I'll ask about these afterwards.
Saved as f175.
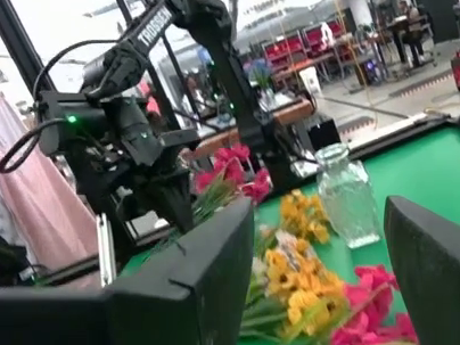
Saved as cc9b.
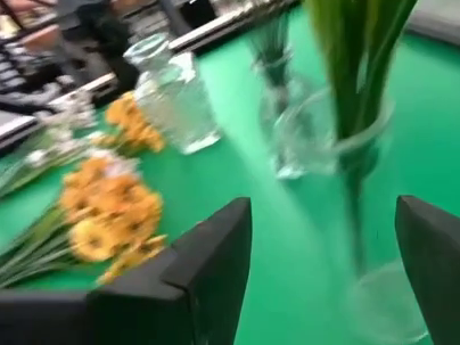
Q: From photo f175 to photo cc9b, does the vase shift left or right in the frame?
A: left
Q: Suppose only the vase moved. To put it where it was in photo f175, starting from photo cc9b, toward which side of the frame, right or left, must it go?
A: right
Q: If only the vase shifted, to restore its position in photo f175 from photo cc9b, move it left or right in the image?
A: right
